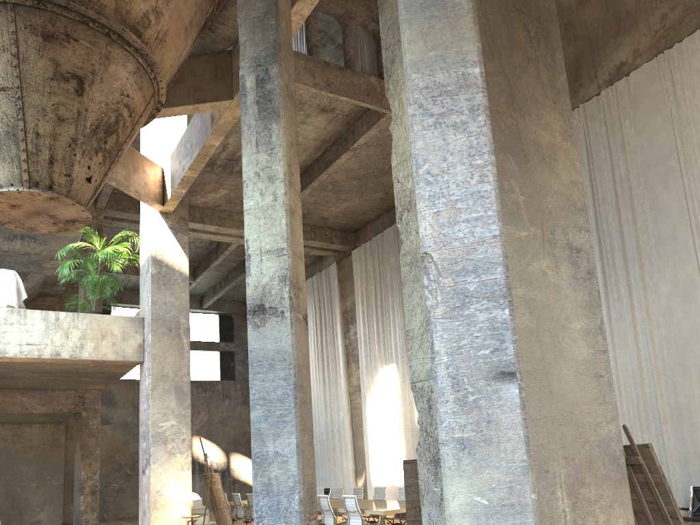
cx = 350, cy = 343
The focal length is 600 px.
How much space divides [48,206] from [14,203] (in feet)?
0.77

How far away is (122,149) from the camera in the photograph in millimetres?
5093

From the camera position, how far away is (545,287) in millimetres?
3551

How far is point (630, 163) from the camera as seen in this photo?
1170 centimetres

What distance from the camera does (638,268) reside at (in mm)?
11381

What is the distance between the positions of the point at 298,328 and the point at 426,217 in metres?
1.74

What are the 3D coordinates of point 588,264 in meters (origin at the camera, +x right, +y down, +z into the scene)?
(1.52, -0.51, 3.82)

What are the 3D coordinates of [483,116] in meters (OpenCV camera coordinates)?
(0.54, -0.91, 2.41)

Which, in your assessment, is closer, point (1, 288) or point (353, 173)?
point (1, 288)

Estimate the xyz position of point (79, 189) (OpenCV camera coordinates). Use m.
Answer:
(-2.14, -1.22, 4.75)

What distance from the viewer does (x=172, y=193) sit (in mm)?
9026

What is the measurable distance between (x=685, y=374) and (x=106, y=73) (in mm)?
10127

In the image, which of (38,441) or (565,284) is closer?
(565,284)

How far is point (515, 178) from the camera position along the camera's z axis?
361 cm

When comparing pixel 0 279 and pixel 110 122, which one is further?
pixel 0 279

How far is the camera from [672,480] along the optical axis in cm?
1063

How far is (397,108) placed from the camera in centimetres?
393

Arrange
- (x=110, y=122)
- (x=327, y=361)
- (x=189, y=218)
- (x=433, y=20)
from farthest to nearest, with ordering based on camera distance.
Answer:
(x=327, y=361) > (x=189, y=218) > (x=110, y=122) > (x=433, y=20)

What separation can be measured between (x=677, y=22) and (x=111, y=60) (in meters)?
11.0

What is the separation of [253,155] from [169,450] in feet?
19.5

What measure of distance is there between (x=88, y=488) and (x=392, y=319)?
9.53m

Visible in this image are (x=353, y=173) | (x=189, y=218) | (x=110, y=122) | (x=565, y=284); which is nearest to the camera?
(x=565, y=284)

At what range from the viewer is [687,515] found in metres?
10.5
